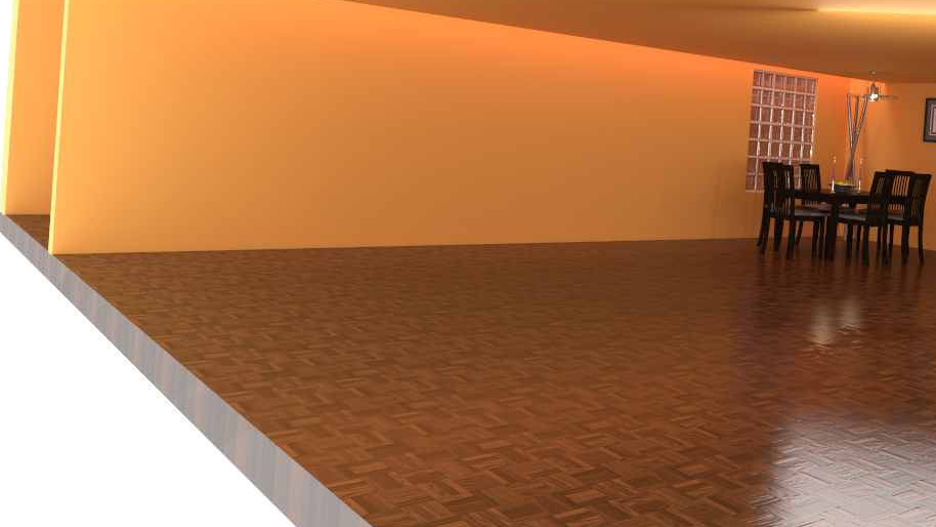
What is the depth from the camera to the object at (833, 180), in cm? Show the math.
Edges: (834, 157), (832, 192)
True size across the line of sight ~ 30.9 cm
Size in the image = sqrt((834 - 832)**2 + (192 - 157)**2) = 35 px
Focal length ~ 910 px
Depth = focal length * true size / size in the image = 910 * 30.9 / 35 = 803.4 cm
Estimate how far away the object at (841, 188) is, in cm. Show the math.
Edges: (830, 187), (855, 188)
True size across the line of sight ~ 23.4 cm
Size in the image = sqrt((855 - 830)**2 + (188 - 187)**2) = 25 px
Depth = focal length * true size / size in the image = 910 * 23.4 / 25 = 851.8 cm
